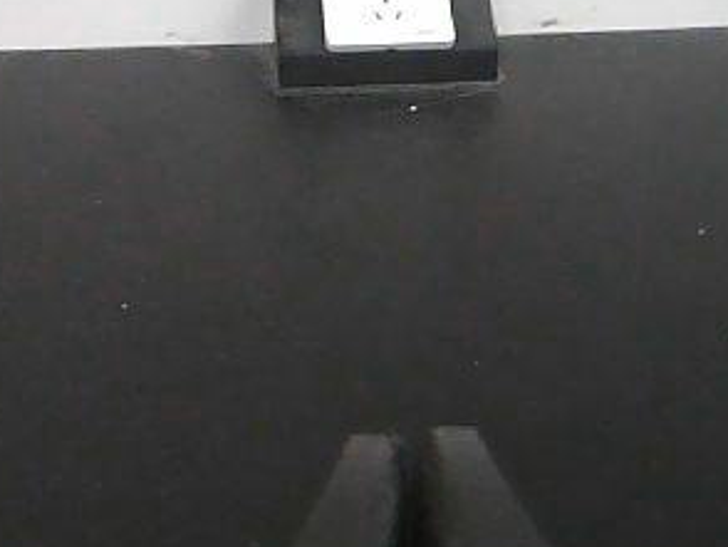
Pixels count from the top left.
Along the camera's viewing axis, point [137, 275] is 598 millimetres out.
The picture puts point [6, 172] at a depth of 692 millimetres.
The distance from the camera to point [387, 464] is 108 millimetres.
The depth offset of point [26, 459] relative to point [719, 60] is -357 millimetres.
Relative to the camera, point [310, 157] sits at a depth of 711 millimetres.
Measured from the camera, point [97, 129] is 741 millimetres away.
